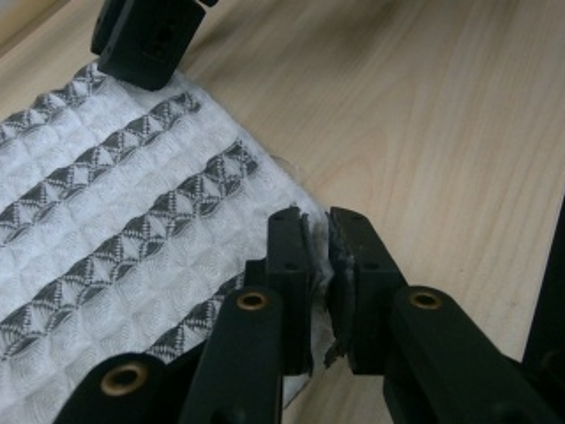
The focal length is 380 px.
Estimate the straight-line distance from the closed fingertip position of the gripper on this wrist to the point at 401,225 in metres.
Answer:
0.027

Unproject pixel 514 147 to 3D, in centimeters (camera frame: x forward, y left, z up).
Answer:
(12.9, -7.9, 2.2)

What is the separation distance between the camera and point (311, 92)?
148mm

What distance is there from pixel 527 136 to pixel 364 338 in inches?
4.01

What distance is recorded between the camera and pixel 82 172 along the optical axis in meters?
0.131

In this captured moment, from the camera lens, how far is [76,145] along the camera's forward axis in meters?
0.137

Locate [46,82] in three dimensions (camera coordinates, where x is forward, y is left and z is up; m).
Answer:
(0.164, 0.101, 0.056)

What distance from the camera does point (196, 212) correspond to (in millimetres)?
120

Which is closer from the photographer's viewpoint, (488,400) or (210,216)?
(488,400)

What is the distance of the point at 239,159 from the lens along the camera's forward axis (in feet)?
0.425

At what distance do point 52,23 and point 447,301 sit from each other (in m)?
0.213

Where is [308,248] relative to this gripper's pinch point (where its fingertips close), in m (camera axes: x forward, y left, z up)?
(-0.024, 0.004, -0.001)

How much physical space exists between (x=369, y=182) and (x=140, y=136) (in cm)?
8.2

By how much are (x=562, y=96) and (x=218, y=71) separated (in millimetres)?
131

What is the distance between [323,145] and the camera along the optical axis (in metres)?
0.135

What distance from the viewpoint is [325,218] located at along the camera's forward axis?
100 mm

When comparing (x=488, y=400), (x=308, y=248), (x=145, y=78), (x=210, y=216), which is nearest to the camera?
(x=488, y=400)

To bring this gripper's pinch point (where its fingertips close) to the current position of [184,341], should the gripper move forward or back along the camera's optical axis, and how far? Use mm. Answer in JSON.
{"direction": "back", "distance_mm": 27}

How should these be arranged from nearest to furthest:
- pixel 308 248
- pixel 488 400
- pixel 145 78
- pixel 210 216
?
pixel 488 400 → pixel 308 248 → pixel 210 216 → pixel 145 78

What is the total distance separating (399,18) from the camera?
0.166 m

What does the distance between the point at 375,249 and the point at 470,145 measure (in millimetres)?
75

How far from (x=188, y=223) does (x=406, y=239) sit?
0.067 m

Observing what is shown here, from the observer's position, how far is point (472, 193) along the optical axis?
121 millimetres

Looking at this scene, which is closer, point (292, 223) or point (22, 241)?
point (292, 223)

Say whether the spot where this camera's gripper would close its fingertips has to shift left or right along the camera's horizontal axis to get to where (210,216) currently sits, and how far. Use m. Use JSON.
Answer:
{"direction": "left", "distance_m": 0.032}

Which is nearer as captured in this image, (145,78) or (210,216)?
(210,216)

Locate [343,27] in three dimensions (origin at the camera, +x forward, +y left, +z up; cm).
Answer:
(16.6, -2.6, 8.0)
